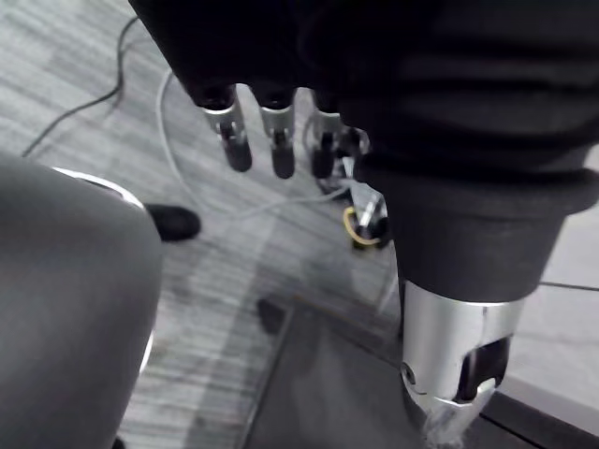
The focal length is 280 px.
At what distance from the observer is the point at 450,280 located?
60 mm

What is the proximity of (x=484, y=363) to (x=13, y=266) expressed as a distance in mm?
157

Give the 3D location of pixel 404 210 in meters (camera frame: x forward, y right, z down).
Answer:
(0.061, 0.021, -0.005)

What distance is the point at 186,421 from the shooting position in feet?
1.92

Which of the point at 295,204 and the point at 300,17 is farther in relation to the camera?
the point at 295,204

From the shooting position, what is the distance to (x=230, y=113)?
0.401 feet

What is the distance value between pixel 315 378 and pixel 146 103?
0.57 metres

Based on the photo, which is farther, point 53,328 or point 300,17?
point 53,328

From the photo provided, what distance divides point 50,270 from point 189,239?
49.4 centimetres

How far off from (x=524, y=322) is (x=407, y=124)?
2.264ft

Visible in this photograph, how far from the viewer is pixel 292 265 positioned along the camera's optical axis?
689 millimetres

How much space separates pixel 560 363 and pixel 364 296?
16.31 inches

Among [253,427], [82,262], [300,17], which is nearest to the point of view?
[300,17]

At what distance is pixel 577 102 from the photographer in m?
0.04

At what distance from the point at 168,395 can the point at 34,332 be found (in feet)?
1.91

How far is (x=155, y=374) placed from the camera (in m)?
0.56

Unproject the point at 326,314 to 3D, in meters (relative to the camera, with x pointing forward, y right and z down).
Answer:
(0.335, 0.021, 0.096)

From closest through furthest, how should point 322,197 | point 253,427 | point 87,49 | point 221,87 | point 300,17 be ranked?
point 300,17 → point 221,87 → point 253,427 → point 87,49 → point 322,197

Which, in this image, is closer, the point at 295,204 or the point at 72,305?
the point at 72,305

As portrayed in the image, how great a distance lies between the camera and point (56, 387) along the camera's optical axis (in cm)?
10.3

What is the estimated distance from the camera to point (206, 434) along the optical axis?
60.2 cm

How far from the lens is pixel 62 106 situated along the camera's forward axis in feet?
1.60

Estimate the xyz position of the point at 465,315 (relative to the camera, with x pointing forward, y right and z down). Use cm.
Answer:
(6.0, 3.4, 1.7)
